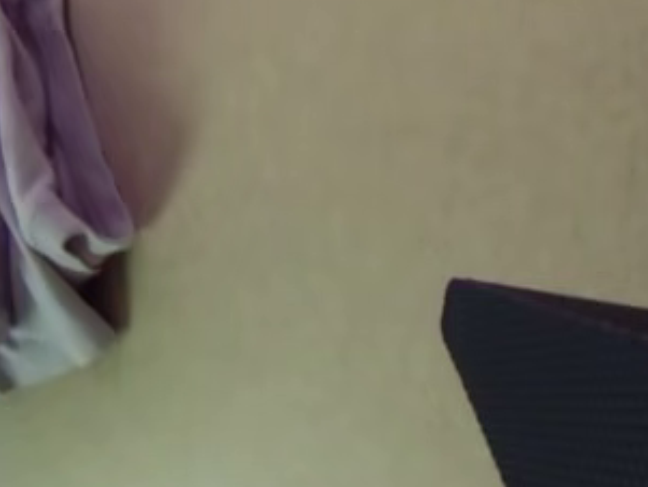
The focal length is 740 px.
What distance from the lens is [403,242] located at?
0.254 metres

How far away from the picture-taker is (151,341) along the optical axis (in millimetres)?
333

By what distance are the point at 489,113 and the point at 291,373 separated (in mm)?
125

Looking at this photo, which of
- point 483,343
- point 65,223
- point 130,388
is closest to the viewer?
point 483,343

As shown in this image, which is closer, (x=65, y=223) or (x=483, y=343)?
(x=483, y=343)

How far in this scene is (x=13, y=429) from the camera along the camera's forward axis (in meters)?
0.412

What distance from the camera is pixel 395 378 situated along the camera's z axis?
0.851ft

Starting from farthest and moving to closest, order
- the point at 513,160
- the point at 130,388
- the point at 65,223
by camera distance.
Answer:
the point at 130,388, the point at 65,223, the point at 513,160

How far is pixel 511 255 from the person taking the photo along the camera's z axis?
232mm

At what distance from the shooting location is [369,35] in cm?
25.6

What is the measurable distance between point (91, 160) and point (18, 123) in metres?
0.041

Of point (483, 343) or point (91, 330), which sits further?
point (91, 330)

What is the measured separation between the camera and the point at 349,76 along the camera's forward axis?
263 mm

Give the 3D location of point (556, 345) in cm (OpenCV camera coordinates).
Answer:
(2.7, 1.3, 8.4)

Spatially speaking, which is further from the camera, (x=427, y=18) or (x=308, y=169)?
(x=308, y=169)

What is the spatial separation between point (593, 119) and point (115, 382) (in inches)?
9.87

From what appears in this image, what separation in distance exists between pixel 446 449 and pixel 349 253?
0.258 feet

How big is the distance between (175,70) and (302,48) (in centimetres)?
7.1

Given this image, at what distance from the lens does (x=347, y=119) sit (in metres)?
0.265

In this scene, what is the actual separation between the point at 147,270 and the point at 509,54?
0.189 meters

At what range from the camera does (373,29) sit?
0.255 m

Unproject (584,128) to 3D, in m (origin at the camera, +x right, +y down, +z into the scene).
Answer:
(0.080, -0.032, 0.215)

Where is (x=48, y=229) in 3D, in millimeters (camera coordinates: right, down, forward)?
(-119, -4, 307)
